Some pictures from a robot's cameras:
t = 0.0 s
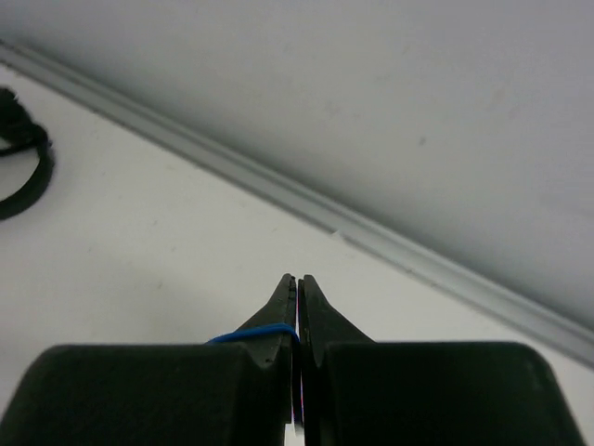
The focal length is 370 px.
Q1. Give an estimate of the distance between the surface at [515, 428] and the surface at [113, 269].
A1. 47 centimeters

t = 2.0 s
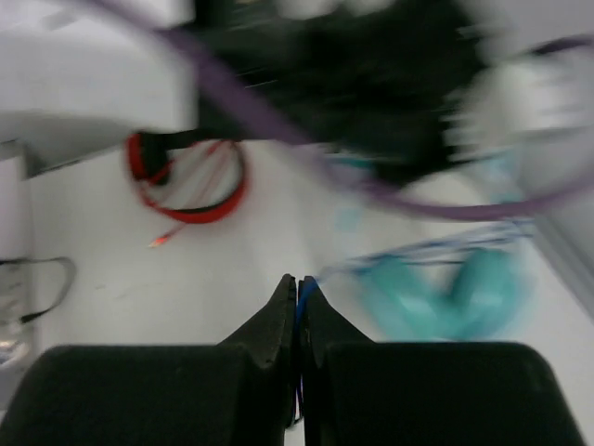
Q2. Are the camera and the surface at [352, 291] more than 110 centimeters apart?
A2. no

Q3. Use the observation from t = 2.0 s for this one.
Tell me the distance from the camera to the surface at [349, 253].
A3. 53 centimeters

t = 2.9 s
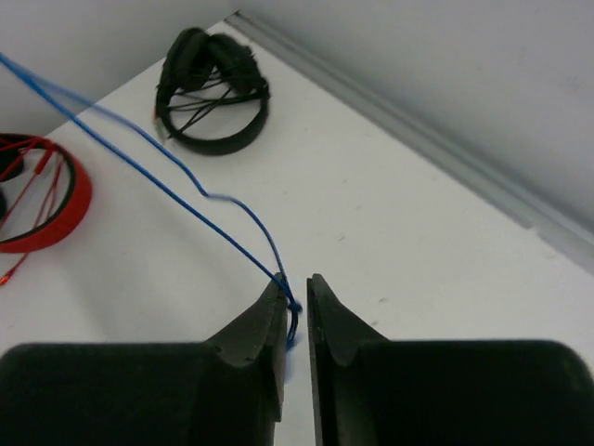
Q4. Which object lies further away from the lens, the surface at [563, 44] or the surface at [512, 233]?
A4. the surface at [512, 233]

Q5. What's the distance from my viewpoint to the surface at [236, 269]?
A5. 44 centimeters

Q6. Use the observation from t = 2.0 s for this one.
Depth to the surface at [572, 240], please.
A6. 55 centimeters

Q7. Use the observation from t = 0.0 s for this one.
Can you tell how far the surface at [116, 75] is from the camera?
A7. 56 centimeters

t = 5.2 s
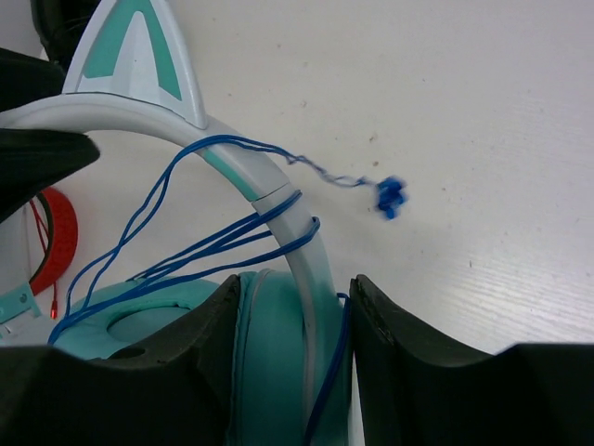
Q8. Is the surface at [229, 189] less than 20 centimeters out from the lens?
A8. no

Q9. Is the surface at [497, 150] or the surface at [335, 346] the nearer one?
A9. the surface at [335, 346]

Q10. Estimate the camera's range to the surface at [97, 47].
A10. 12 centimeters

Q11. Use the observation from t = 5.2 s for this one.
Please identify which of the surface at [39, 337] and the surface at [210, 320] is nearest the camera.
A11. the surface at [210, 320]

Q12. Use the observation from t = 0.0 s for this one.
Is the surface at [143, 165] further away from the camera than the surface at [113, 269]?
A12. yes

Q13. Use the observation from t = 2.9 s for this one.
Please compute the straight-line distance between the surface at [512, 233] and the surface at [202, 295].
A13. 37 centimeters

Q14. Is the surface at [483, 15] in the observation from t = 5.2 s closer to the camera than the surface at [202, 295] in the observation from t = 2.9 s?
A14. yes

